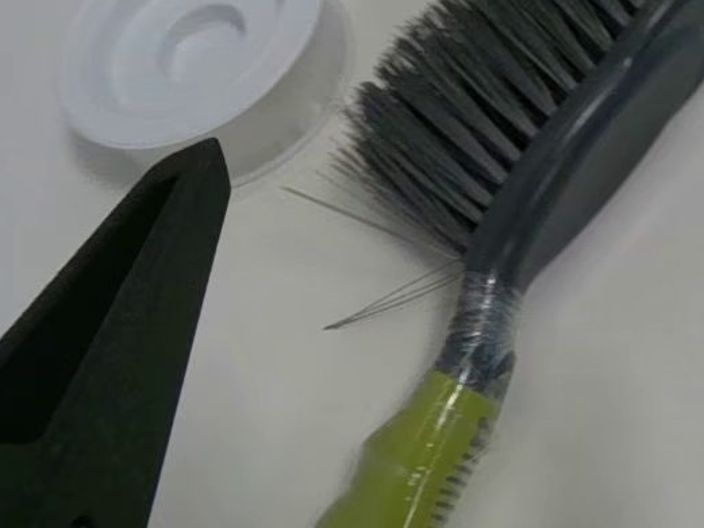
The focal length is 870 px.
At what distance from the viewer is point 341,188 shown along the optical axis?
0.305 m

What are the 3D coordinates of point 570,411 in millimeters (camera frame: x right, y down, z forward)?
(61, 41, 238)

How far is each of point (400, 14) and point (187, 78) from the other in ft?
0.273

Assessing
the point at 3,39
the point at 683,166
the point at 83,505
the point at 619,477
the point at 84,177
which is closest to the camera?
the point at 83,505

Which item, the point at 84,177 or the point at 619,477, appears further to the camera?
the point at 84,177

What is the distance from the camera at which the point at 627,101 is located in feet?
0.758

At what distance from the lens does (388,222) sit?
11.43 inches

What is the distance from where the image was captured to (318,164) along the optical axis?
0.313 meters

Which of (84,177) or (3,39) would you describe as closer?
(84,177)

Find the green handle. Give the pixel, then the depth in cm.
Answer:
(380, 516), 21.8 cm

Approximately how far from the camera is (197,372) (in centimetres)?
29.4

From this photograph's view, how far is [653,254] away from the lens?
0.247 m

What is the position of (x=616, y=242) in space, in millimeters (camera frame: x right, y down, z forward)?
(80, -6, 254)

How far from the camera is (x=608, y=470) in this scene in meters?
0.227

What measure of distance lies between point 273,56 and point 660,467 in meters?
0.180

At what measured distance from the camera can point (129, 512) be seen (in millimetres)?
92

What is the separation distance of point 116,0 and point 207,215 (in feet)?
0.834

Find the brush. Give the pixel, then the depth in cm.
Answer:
(515, 153), 23.9 cm

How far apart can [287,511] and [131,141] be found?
13.2 cm
